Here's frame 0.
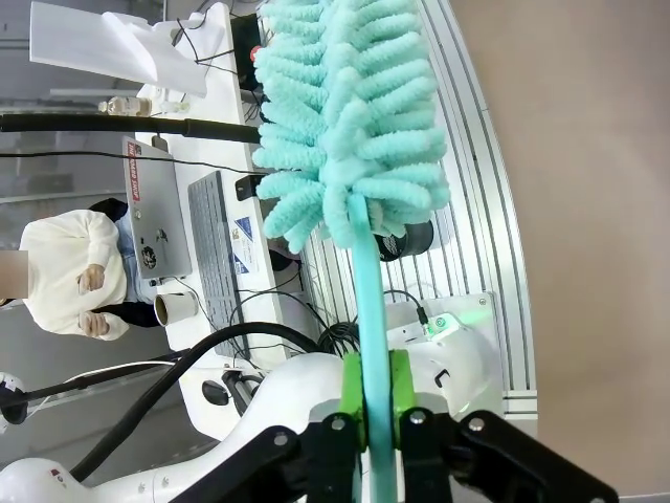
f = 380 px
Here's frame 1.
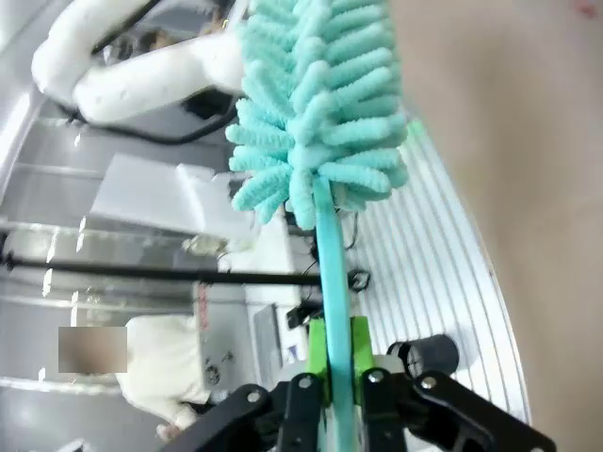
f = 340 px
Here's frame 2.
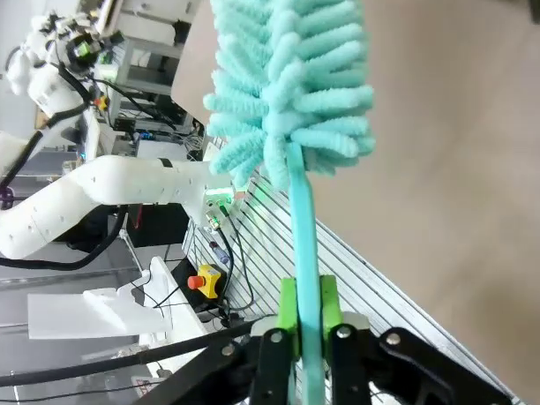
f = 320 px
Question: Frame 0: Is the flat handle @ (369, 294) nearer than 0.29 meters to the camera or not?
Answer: Yes.

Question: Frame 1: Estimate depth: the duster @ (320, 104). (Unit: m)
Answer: Approximately 0.118 meters.

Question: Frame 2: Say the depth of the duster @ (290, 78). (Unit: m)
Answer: Approximately 0.124 meters.

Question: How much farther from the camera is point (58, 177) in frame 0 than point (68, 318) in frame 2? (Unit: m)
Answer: 1.339 meters.

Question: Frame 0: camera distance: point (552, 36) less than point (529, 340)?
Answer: Yes.

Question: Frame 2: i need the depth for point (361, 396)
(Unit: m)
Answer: Approximately 0.072 meters.

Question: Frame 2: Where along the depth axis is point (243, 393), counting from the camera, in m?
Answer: Approximately 0.098 meters.

